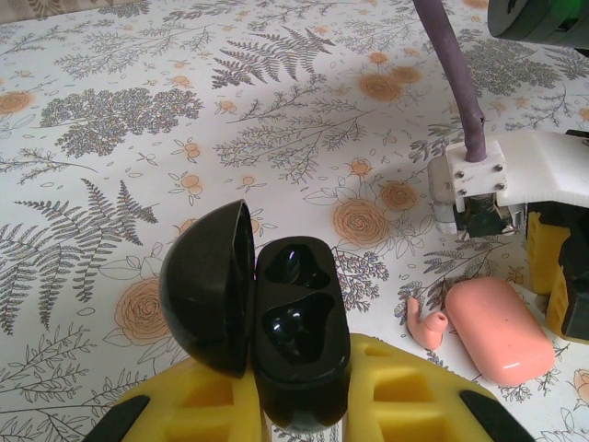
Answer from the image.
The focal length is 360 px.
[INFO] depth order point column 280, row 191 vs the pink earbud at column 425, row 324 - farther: Point column 280, row 191
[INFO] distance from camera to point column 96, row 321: 20.1 centimetres
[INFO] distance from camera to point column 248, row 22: 41.8 centimetres
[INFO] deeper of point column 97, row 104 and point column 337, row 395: Point column 97, row 104
